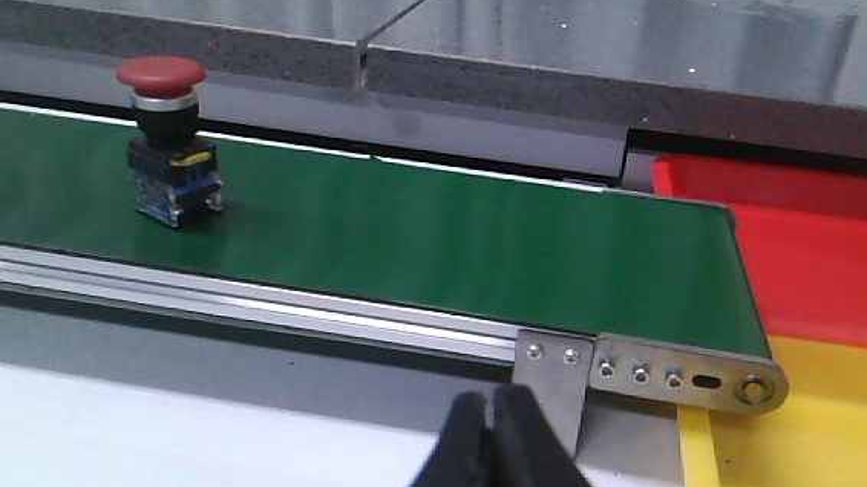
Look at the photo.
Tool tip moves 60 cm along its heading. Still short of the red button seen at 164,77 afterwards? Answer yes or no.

No.

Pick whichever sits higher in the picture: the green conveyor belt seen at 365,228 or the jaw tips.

The green conveyor belt seen at 365,228 is higher in the picture.

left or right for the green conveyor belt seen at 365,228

left

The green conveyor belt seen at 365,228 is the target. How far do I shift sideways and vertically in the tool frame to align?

Shift 2.6 in to the left and 2.3 in down.

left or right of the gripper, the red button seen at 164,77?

It's left for the red button seen at 164,77.

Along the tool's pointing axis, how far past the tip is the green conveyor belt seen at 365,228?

Roughly 10.5 in.

